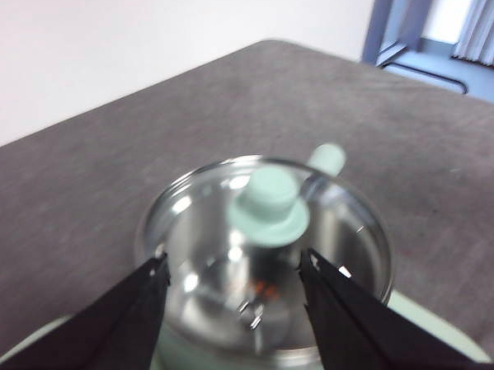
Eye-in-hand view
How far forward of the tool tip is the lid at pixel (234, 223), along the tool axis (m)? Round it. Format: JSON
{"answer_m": 0.10}
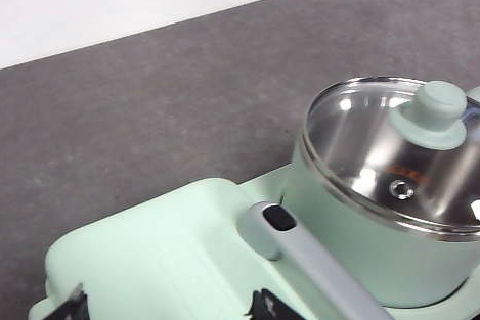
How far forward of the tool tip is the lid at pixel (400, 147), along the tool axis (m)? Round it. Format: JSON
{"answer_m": 0.21}
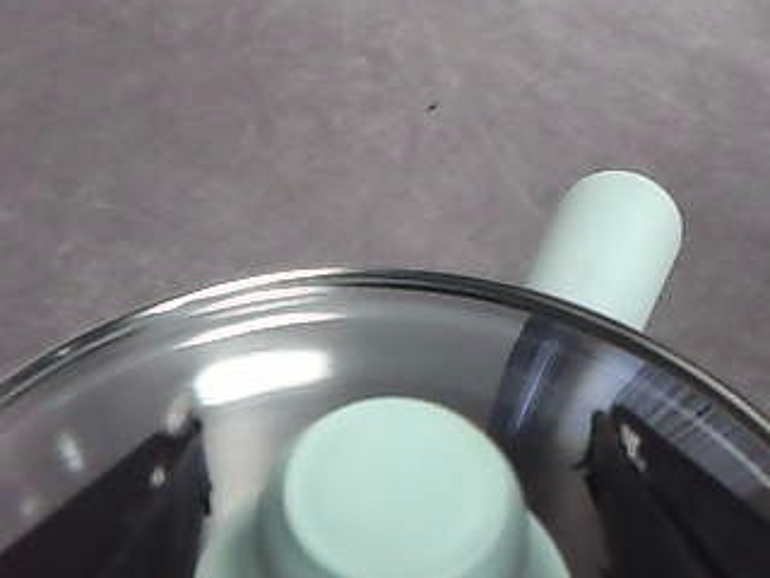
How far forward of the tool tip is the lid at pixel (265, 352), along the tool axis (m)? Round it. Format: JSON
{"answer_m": 0.07}
